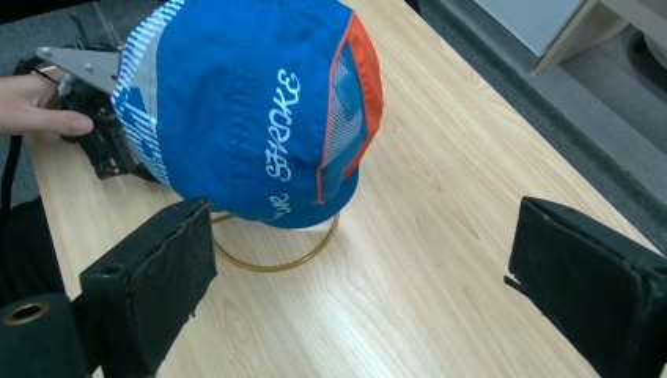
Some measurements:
Operator: Of the spot at [497, 178] and the cap at [250, 111], which sits deeper in the scene? Answer in a sentence.
Robot: In this photo, of the spot at [497, 178] and the cap at [250, 111], the more distant one is the spot at [497, 178].
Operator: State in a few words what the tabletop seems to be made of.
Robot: Light wood or wood-effect laminate
Operator: Next, the distance between the spot at [497, 178] and the spot at [387, 175]. Answer in m. Round it. Answer in a sentence.
Robot: Taking depth into account, the spot at [497, 178] and the spot at [387, 175] are 0.15 m apart.
Operator: The spot at [125, 106] to the cap at [250, 111], how far? Answer in m. Round it. Answer in a sentence.
Robot: The direct distance between the spot at [125, 106] and the cap at [250, 111] works out to 0.08 m.
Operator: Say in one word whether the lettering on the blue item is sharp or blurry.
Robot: Sharp
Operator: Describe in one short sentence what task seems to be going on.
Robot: A cap seems to be being handled above a table with a gripper device.
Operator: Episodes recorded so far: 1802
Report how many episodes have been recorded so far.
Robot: So far, 1802 episodes have been recorded.
Operator: From this vantage point, how far off is the spot at [272, 63]? Answer in m. Round it. Tell me briefly.
Robot: The spot at [272, 63] is at a depth of 0.17 m.
